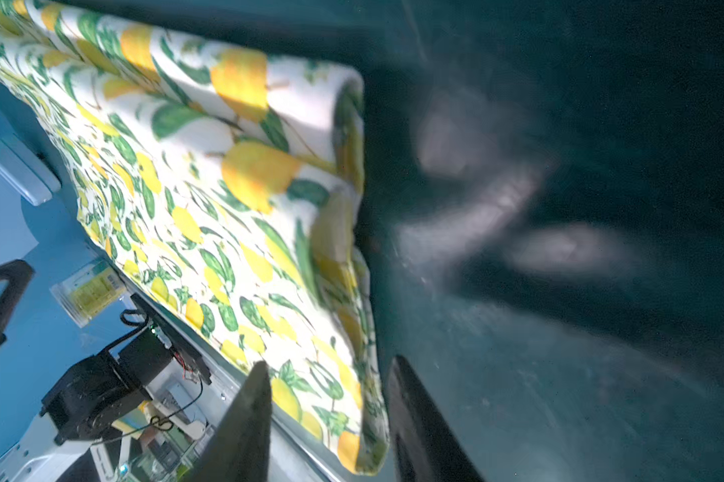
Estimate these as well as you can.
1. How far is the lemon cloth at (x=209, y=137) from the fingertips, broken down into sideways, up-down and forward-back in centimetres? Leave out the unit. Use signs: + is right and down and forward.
-3.4, -5.8, +3.5
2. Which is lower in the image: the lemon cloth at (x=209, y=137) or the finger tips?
the finger tips
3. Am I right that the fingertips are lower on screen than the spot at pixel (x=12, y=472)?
no
